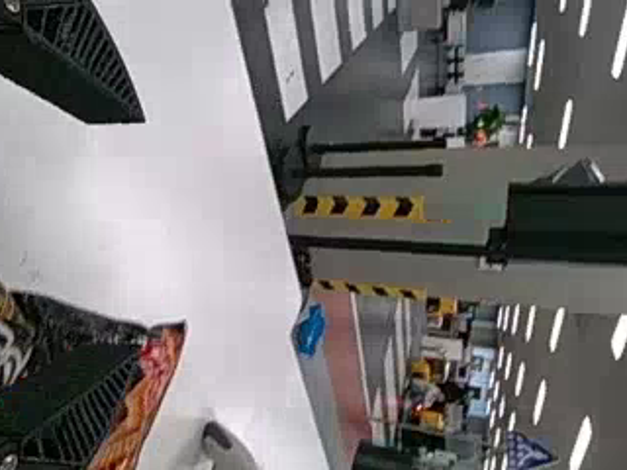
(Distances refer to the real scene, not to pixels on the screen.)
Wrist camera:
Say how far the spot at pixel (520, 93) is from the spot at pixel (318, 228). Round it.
approximately 1316 centimetres
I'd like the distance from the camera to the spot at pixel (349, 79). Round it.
approximately 377 centimetres
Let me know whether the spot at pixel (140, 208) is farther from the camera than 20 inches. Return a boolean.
false
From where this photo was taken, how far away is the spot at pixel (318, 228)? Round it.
approximately 275 centimetres
